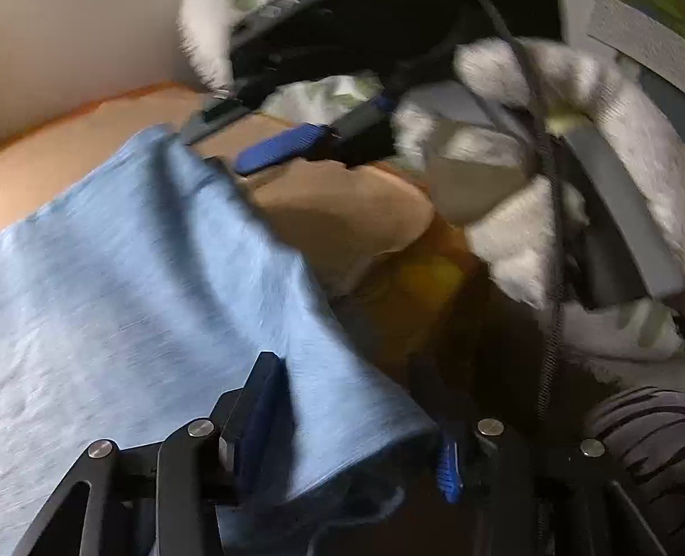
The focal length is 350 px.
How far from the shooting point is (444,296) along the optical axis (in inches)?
6.80

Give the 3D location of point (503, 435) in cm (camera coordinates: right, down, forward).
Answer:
(3.6, 3.5, 6.7)

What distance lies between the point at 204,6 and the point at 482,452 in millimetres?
586

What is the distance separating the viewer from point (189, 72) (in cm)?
50.8

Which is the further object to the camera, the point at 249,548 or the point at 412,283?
the point at 412,283

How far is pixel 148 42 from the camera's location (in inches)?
16.84

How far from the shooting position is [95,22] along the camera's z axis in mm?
331

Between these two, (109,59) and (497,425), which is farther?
(109,59)

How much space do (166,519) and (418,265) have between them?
0.537 ft

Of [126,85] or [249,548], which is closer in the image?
[249,548]

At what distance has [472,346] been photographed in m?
0.158

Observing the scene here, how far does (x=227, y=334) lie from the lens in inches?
4.92

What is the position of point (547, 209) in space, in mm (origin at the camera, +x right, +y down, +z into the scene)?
(47, -16, 71)

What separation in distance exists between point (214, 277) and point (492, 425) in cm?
11.2

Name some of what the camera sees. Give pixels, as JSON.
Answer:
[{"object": "blue denim pants", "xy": [98, 302]}, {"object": "dark striped cloth", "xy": [653, 440]}, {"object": "peach bed cover", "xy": [344, 211]}]

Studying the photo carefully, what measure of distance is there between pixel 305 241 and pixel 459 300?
86 mm

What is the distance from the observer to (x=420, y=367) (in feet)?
0.333

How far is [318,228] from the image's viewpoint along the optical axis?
19.4 centimetres
